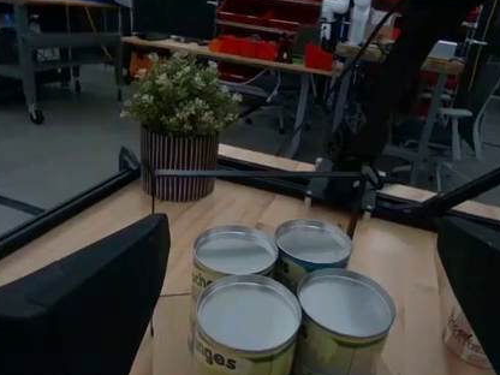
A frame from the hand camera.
The side of the gripper that the low teal can is on is the right.
The up/down move of the end effector in its own frame that lines it up with the low teal can is 12.0 cm down.
